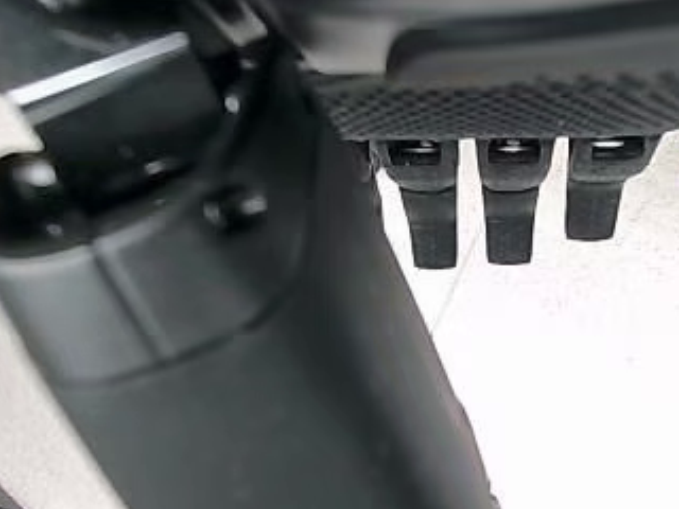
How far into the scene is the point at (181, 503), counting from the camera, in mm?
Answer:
That's 72mm.
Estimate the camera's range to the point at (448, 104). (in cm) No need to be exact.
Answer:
It's about 8cm away.
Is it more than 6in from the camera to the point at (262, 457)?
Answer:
No
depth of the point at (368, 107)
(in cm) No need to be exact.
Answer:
Depth: 8cm.
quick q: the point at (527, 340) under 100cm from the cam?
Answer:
Yes
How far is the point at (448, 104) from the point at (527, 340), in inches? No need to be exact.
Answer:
22in
